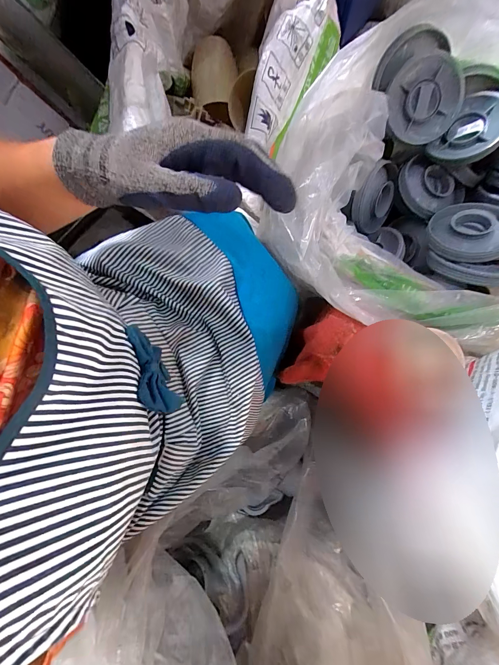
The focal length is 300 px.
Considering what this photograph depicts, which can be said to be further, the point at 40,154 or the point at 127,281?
the point at 127,281

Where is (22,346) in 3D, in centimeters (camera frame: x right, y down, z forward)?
(-12.8, 0.8, 17.0)

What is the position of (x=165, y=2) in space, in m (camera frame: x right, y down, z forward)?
(-0.180, -0.703, 0.642)

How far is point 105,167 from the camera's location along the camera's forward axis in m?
0.219

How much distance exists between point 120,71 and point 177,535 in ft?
2.937

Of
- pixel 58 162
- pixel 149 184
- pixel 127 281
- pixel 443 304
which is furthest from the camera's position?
pixel 443 304

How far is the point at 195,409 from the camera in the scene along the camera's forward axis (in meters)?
0.414

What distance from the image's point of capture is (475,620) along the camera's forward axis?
60.1 cm

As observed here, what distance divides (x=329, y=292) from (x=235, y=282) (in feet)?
0.503

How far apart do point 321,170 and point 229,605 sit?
2.980 feet

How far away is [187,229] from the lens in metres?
0.447

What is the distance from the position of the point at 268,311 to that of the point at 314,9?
685 millimetres

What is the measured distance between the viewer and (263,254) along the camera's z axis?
0.506 metres

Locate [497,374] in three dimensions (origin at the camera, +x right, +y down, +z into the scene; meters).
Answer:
(0.326, 0.056, 0.394)

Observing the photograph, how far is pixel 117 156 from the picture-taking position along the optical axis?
0.214 meters

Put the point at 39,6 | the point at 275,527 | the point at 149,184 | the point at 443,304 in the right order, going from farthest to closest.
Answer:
the point at 39,6 > the point at 275,527 > the point at 443,304 > the point at 149,184

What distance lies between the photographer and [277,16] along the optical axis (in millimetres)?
680

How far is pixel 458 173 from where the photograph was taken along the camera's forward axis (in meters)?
0.599

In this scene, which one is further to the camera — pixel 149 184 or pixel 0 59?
pixel 0 59

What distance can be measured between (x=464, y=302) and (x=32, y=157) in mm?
576

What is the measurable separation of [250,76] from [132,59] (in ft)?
1.172

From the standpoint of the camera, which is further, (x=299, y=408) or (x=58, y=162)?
(x=299, y=408)

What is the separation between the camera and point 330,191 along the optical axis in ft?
1.508
